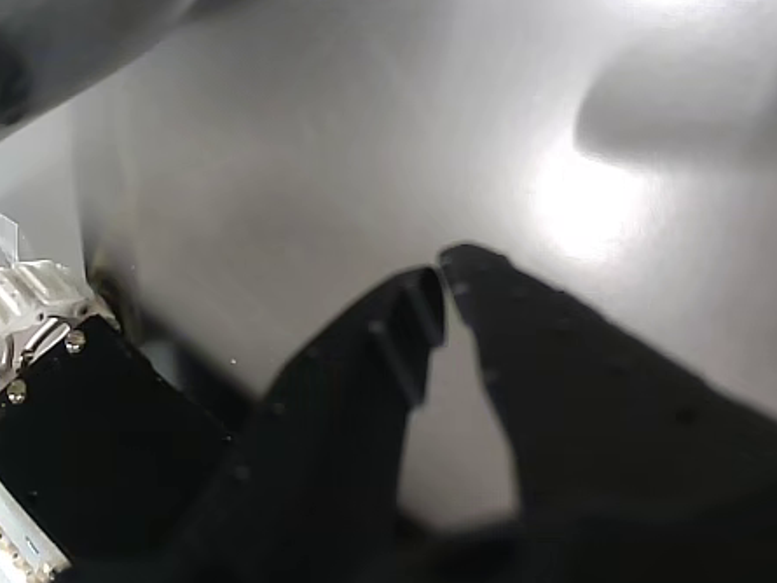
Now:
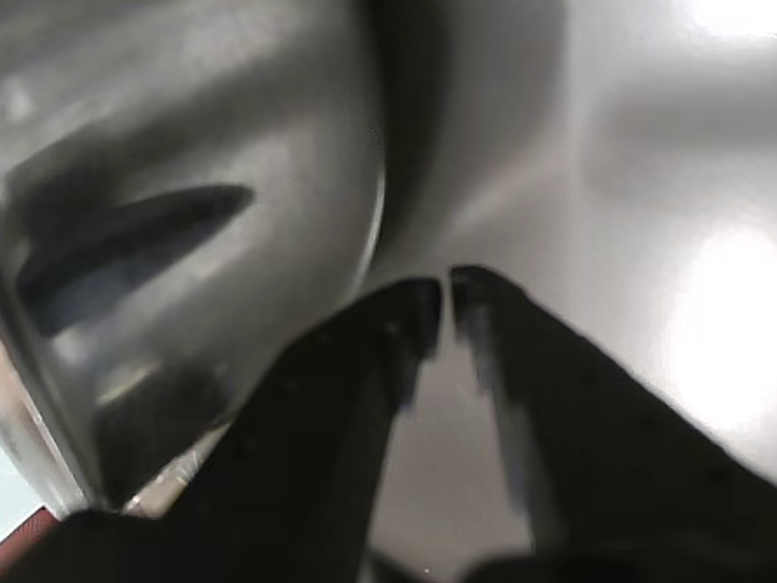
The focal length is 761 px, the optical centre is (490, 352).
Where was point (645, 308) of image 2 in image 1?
[540, 13]
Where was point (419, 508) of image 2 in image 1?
[235, 276]
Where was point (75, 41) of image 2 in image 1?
out of view
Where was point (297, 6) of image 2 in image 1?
out of view
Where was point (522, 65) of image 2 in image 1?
out of view
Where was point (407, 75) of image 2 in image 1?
out of view
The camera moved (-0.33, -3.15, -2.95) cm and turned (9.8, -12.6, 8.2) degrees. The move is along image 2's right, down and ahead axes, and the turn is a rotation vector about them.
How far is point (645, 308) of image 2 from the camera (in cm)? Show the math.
Same point in image 1: (540, 13)
Lens distortion: too large to triangulate
Depth by eye ≈ 15.5 cm
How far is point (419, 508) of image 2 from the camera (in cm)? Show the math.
Same point in image 1: (235, 276)
Lens distortion: too large to triangulate
Depth by eye ≈ 26.1 cm
